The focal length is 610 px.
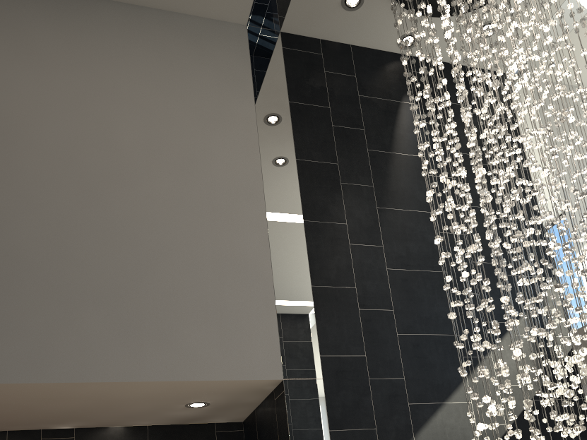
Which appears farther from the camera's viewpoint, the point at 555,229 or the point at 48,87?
the point at 555,229

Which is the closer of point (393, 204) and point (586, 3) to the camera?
point (393, 204)

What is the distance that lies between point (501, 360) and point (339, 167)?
2.07m

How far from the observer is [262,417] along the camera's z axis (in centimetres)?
460

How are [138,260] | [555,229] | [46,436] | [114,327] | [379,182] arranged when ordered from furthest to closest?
1. [555,229]
2. [379,182]
3. [46,436]
4. [138,260]
5. [114,327]

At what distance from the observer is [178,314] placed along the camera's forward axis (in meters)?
4.18

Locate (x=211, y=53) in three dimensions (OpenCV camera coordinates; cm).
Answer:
(-66, -130, 547)

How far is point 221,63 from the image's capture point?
544 cm

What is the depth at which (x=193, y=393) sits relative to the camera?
13.9ft

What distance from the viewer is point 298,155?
5.21m

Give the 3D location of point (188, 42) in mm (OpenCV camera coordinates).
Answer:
(-843, -1379, 5449)

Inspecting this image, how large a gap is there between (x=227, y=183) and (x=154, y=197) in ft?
1.88

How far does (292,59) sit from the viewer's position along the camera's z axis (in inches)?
225

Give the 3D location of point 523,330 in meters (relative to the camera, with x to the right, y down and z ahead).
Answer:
(1.93, 0.90, 5.02)

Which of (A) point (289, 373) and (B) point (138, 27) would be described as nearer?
(A) point (289, 373)

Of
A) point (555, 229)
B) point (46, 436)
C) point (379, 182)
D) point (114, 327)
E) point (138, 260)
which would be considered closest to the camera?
point (114, 327)

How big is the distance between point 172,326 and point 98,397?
2.35 ft

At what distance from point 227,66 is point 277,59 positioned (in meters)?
0.47

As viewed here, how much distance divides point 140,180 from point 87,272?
2.75 feet

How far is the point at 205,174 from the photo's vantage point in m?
4.84

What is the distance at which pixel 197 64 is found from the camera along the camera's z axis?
17.6 feet

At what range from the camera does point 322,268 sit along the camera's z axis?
15.5 feet

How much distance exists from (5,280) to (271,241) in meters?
1.85
